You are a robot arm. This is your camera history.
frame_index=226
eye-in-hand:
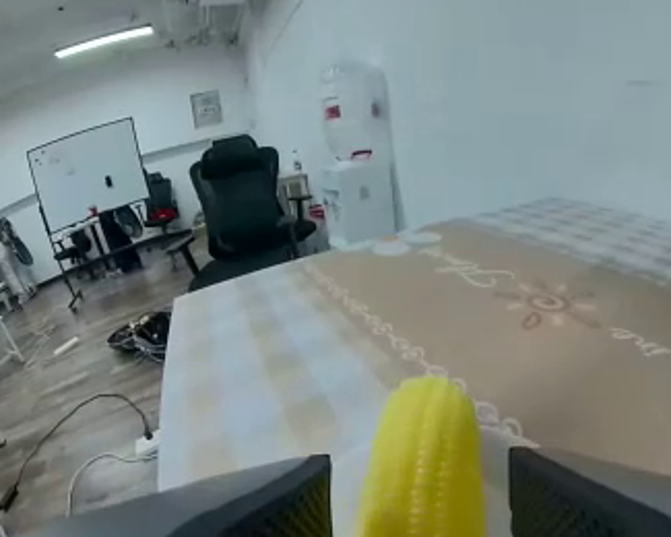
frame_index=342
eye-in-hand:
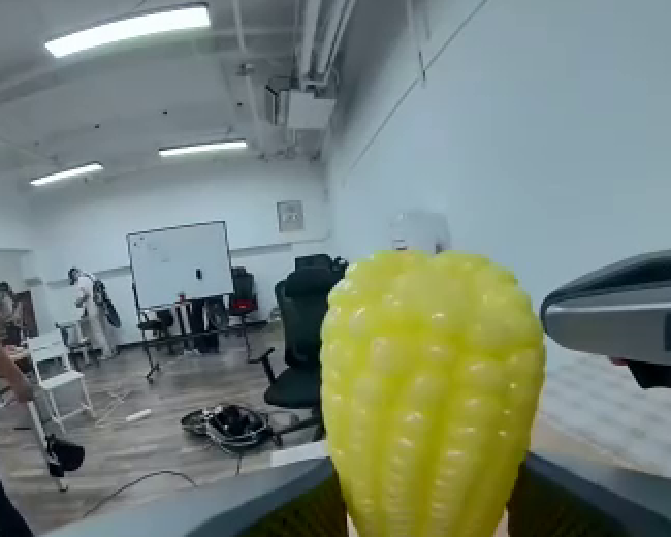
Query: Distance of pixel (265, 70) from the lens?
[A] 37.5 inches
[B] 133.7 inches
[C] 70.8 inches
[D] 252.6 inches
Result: [B]
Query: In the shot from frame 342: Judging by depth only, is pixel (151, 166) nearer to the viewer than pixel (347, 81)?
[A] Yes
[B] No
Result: [B]
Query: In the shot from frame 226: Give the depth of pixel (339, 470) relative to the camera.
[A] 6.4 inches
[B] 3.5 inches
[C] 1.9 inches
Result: [A]
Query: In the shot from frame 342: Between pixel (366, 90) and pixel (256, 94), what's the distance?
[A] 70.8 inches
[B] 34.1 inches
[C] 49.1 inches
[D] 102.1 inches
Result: [A]
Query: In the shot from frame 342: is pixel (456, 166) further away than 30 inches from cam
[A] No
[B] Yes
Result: [B]
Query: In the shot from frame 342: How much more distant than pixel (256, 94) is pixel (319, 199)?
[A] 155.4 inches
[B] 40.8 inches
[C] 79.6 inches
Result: [C]
